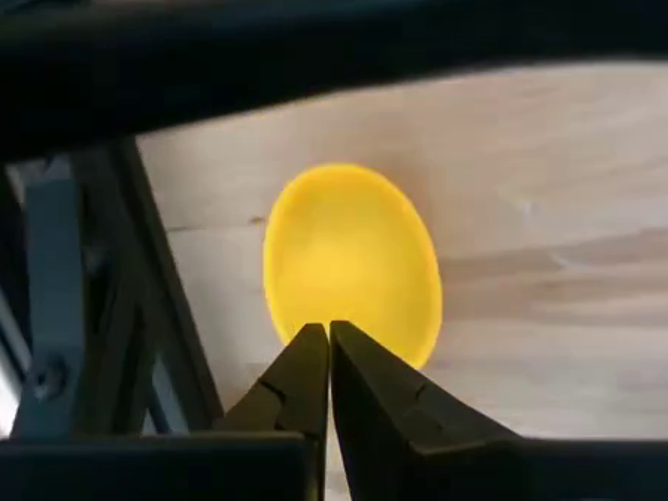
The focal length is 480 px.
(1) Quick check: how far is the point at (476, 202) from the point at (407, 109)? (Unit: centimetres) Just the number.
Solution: 2.7
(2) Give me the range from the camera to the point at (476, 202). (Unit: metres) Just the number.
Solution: 0.117
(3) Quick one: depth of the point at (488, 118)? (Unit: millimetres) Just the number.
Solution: 108
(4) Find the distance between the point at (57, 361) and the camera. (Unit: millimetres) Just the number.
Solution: 105
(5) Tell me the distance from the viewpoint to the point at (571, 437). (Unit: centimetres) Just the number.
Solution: 14.3
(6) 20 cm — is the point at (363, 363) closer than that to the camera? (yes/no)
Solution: Yes.
